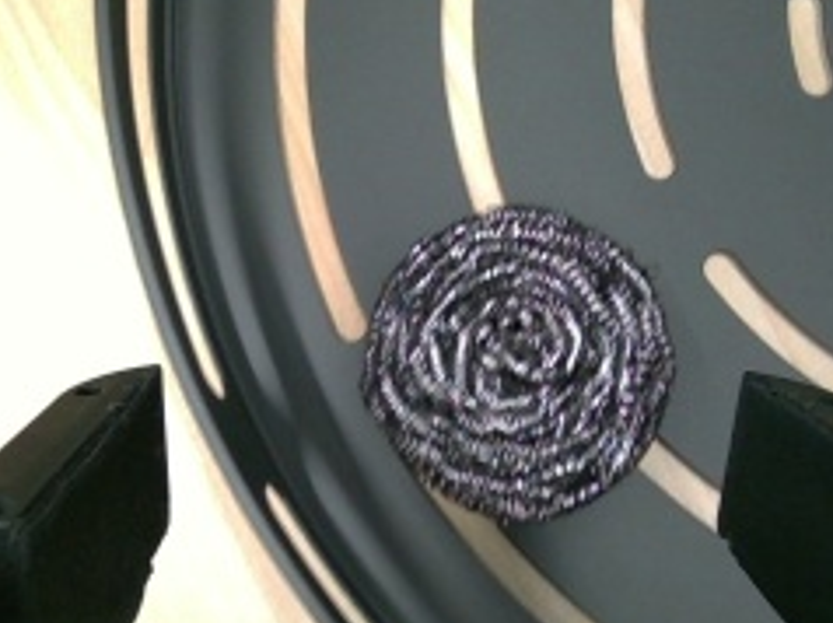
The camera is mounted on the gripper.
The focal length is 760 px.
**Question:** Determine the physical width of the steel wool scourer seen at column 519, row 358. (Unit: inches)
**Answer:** About 2 inches.

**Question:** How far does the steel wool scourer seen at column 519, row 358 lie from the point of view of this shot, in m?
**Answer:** 0.14 metres.

